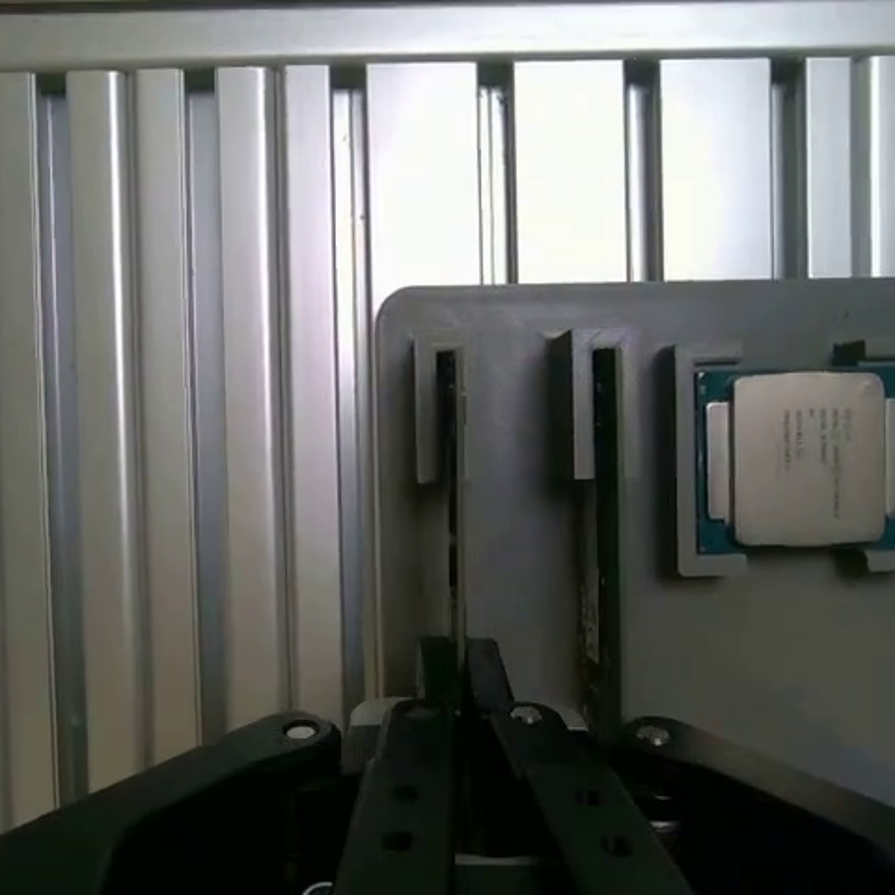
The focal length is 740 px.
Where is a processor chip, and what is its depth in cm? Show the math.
Pixel: (808, 429)
Opposite edges: (808, 371), (808, 545)
Size in pixels = 545 - 371 = 174 px
Real size ≈ 4.2 cm
Depth = focal length · real size / size in pixels = 740 · 4.2 / 174 = 17.9 cm
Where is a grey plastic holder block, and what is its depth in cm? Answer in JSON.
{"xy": [839, 672], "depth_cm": 19.1}
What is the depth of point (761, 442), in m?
0.176
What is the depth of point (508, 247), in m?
0.200
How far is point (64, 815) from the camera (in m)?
0.083
